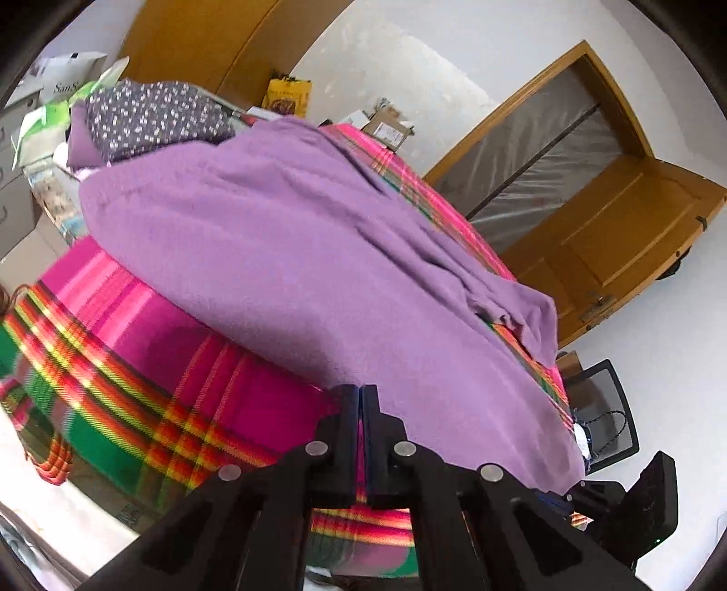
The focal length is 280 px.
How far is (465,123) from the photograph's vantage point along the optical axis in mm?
1090

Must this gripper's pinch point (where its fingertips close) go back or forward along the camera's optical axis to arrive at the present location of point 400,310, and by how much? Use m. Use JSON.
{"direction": "forward", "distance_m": 0.072}

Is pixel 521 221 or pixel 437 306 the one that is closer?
pixel 437 306

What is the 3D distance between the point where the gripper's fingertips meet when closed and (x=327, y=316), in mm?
47

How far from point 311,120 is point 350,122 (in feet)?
0.942

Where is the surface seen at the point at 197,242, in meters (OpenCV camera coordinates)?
(-0.086, -0.040, 0.125)

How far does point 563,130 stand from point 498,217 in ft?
2.692

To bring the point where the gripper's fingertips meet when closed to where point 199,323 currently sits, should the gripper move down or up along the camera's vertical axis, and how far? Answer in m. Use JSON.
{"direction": "up", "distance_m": 0.032}

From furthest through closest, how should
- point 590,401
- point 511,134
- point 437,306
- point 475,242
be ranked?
1. point 511,134
2. point 590,401
3. point 475,242
4. point 437,306

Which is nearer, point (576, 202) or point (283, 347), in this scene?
point (283, 347)

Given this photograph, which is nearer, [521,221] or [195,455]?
[195,455]

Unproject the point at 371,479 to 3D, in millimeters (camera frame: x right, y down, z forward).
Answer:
(3, 45, 69)

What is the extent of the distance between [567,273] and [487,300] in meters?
1.202

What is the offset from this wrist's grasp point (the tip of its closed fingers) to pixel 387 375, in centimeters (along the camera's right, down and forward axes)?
(1.6, -0.1, 3.2)

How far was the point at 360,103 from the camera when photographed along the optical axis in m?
1.107

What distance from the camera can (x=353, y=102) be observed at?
110.7 cm

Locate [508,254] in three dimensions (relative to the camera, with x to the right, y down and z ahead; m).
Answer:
(1.038, -0.451, 1.730)

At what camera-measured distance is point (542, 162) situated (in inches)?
51.27

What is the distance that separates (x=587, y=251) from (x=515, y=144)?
2.630 ft

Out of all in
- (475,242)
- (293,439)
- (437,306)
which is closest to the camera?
(293,439)

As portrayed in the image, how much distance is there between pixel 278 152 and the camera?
0.711 ft

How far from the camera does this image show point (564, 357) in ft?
3.610

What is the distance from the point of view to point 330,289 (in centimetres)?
16.8

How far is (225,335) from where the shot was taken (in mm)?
121

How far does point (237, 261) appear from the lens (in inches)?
5.37

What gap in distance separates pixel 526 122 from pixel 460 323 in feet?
5.797

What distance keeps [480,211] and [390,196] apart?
1.603m
